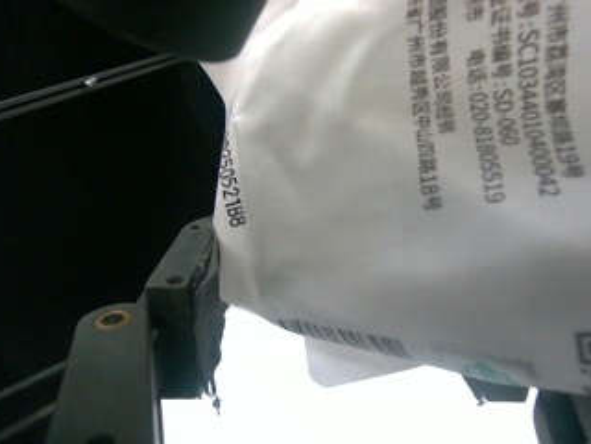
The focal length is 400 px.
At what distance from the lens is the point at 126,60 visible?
3.213 ft

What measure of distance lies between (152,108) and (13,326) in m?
0.59

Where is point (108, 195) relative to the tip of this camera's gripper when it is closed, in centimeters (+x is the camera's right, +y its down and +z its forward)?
(-45.1, -7.0, 82.9)

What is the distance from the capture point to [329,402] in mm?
248

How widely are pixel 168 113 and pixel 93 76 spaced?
195 mm

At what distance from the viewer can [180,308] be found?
8.3 centimetres

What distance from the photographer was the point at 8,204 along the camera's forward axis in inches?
31.97

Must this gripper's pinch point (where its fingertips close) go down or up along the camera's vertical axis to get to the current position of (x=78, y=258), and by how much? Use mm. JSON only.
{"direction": "down", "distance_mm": 75}

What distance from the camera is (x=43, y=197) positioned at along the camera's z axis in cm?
85.3

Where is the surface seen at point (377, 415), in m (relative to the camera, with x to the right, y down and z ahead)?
(0.046, 0.109, 0.227)

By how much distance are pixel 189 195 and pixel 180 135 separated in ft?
0.52

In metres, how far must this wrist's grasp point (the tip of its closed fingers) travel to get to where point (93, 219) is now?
0.94

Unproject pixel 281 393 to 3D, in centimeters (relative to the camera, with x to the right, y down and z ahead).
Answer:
(-1.0, 11.5, 27.0)

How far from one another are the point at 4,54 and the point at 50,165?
0.774ft

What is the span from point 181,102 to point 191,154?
140 mm

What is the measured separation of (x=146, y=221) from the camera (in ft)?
3.29

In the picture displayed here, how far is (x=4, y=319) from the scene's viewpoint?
0.81 m

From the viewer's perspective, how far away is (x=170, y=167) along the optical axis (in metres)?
1.05

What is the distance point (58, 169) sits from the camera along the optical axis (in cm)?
87.2

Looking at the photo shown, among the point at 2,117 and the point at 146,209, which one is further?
the point at 146,209

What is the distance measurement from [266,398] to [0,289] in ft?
2.58

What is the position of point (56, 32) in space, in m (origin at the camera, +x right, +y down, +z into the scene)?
(-0.530, -0.419, 0.875)
